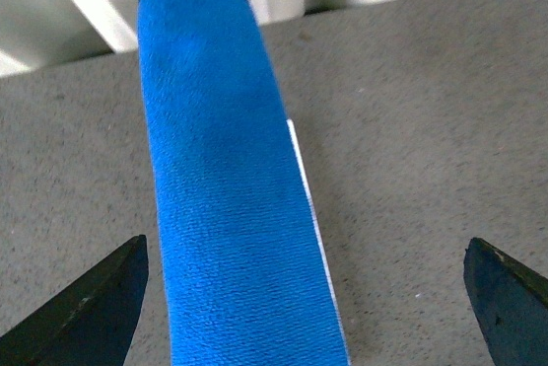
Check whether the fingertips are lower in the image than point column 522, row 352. No.
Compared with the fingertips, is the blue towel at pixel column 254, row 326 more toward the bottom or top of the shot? The blue towel at pixel column 254, row 326 is closer to the bottom edge than the fingertips.
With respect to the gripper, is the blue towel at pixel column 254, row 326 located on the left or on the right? Looks like left.
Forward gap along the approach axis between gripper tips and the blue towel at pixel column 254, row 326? Looks like 2.3 in.
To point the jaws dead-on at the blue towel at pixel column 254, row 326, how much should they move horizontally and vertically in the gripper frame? Go 0.6 in to the left and 4.0 in down.
